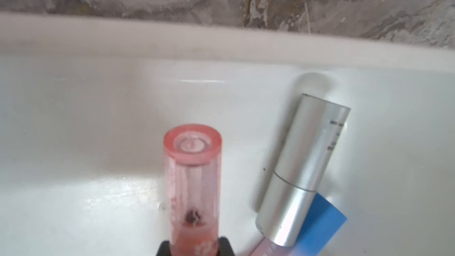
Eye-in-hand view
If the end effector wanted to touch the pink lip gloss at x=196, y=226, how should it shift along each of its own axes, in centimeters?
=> Right: 0.1 cm, up: 2.4 cm, back: 1.0 cm
